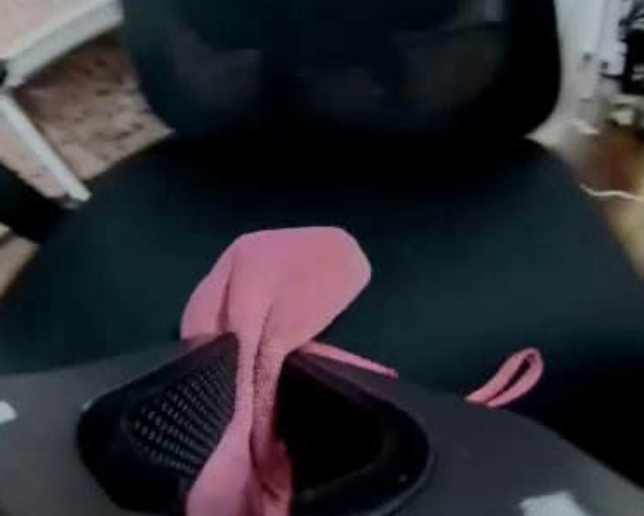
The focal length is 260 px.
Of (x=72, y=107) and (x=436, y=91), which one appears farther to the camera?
(x=72, y=107)

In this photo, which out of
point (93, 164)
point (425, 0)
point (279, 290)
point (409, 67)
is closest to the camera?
point (279, 290)

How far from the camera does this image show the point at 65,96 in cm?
65.9

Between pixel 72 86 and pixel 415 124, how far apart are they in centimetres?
138.6

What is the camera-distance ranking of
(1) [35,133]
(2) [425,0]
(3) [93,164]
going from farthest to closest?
(3) [93,164], (1) [35,133], (2) [425,0]

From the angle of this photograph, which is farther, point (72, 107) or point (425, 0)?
point (72, 107)

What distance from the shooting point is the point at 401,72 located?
0.636ft

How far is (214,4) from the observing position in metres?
0.162

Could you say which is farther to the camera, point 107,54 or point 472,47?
point 107,54

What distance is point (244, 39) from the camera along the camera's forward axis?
18.8cm

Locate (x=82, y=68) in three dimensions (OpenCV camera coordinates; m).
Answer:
(-1.012, -0.792, 0.632)

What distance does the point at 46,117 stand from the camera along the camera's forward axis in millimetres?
656

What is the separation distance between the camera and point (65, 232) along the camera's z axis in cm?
16.8

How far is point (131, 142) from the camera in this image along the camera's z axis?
1016 mm

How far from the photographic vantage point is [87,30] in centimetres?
32.6

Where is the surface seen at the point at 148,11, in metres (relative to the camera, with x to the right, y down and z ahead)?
(-0.174, -0.259, 0.159)

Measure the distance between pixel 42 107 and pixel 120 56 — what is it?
1.482 ft

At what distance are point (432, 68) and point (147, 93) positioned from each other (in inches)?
13.09

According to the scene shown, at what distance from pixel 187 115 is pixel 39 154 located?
1246 millimetres

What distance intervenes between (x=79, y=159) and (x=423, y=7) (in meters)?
1.532

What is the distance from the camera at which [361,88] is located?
21.1cm

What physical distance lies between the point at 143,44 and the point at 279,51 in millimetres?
167

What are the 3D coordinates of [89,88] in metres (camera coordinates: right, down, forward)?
(-1.022, -0.735, 0.710)
